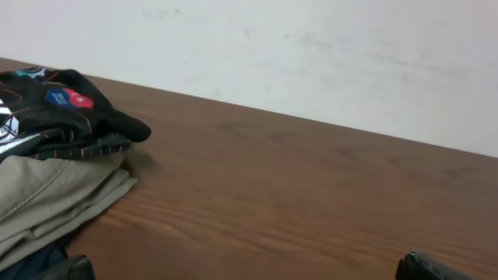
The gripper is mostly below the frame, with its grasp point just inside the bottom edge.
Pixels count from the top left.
the khaki garment at (26, 206) L/R of the gripper: left
L/R of the black printed shirt at (16, 116) w.r.t. gripper: left
tool tip to the khaki garment at (26, 206) along axis (cm): 12
